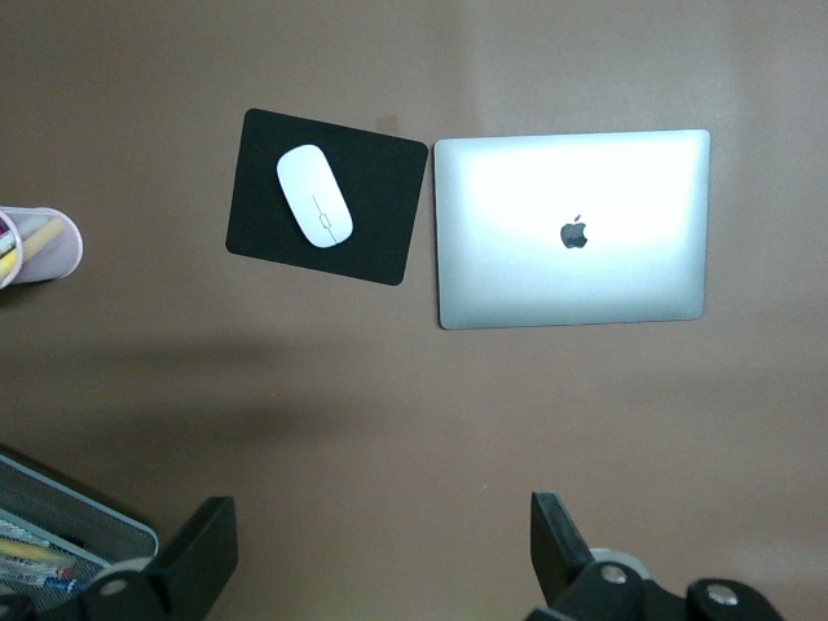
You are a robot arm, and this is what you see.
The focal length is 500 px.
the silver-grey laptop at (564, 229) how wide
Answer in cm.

20.8 cm

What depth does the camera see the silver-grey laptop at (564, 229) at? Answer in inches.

22.0 in

